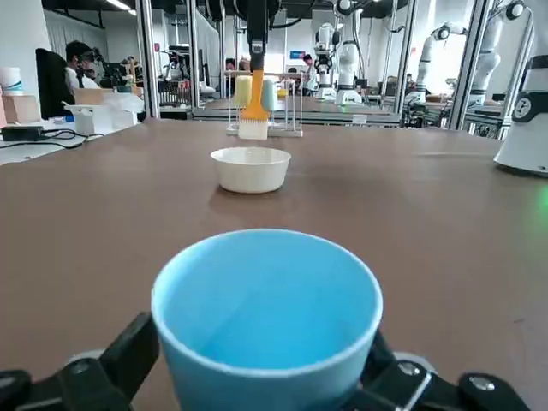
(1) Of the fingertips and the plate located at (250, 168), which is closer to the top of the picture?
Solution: the plate located at (250, 168)
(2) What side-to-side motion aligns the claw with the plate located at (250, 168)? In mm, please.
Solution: left 30 mm
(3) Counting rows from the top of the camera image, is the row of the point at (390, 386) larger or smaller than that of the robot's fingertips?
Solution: larger
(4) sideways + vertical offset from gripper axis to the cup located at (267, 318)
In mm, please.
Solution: right 5 mm, then down 0 mm
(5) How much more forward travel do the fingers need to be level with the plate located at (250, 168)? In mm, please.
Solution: 299 mm
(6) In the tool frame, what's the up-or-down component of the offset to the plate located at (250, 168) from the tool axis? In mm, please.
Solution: up 69 mm
